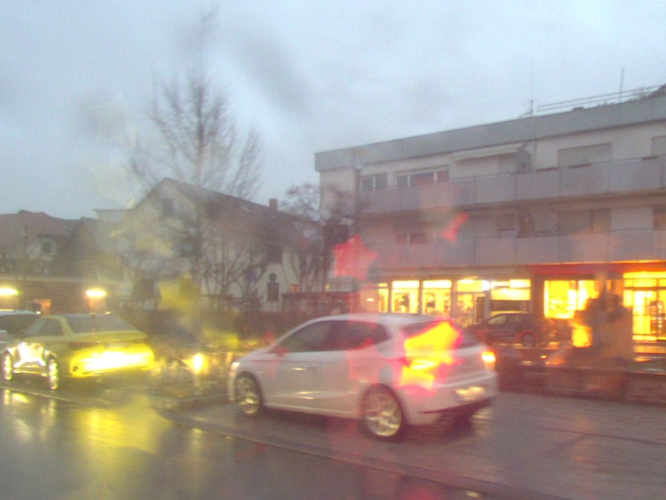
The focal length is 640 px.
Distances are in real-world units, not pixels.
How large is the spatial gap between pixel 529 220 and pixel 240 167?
783 inches

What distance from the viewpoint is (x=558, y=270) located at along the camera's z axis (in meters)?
26.6

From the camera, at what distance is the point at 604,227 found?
26698mm

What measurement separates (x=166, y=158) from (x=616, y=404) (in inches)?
327

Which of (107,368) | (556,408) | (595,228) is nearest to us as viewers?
(556,408)

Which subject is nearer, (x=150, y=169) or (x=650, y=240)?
(x=150, y=169)

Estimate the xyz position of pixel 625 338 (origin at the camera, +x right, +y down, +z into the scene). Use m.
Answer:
(5.43, 1.58, 11.23)

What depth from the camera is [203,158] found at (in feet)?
37.8

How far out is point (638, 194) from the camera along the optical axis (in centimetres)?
2562

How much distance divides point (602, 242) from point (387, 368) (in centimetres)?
2099

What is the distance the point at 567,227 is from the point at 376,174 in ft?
36.9

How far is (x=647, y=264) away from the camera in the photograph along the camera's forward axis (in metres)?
24.2

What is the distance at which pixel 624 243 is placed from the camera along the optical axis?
24.7 meters

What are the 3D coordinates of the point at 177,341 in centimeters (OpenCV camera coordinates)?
(-454, 267, 1947)

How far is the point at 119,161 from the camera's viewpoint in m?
11.2

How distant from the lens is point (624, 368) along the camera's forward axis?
9.42m

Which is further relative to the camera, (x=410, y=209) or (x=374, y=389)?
(x=410, y=209)

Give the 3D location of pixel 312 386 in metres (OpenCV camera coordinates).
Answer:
(-0.23, 1.65, 7.95)

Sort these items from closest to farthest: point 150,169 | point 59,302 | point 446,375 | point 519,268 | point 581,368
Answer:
point 446,375
point 581,368
point 150,169
point 519,268
point 59,302

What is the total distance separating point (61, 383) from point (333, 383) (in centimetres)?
711

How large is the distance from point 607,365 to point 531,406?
231cm

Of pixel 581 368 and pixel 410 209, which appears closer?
pixel 581 368

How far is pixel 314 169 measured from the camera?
37.8m
